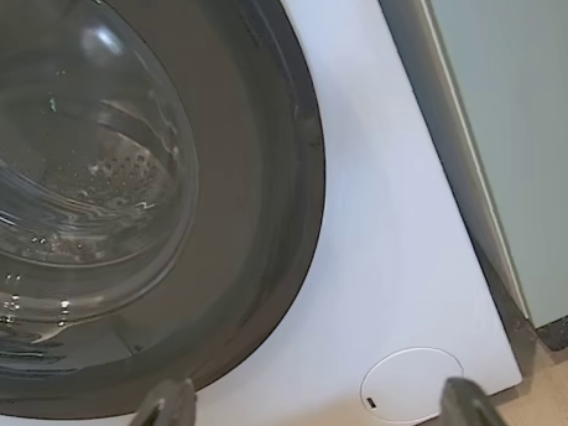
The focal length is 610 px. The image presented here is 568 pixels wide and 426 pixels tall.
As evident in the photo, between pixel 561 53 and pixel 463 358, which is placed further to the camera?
pixel 463 358

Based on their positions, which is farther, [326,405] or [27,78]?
[326,405]

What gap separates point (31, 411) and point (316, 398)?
284 mm

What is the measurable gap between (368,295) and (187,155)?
21.2cm

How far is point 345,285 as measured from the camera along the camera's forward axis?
1.861ft

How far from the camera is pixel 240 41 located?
0.433 m

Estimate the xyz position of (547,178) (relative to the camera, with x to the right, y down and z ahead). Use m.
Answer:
(0.237, -0.031, 0.549)

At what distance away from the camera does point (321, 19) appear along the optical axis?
18.26 inches

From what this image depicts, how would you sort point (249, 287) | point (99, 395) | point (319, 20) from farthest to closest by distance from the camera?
point (99, 395), point (249, 287), point (319, 20)

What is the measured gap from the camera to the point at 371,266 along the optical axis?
560 millimetres

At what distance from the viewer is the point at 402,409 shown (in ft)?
2.136

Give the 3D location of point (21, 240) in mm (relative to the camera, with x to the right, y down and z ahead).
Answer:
(-235, 26, 557)

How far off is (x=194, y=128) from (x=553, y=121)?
30.1cm

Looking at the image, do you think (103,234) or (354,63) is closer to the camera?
(354,63)

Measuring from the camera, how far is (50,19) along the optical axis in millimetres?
463

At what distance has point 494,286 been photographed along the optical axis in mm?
628

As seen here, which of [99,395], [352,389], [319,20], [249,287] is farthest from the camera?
[352,389]

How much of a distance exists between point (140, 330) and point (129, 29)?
25.6 centimetres

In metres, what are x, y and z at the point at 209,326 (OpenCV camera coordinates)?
(-0.067, 0.101, 0.541)

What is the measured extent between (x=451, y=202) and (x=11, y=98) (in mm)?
369

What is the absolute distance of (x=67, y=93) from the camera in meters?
0.495

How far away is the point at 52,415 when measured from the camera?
58.5 cm

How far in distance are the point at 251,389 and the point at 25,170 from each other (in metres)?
0.298
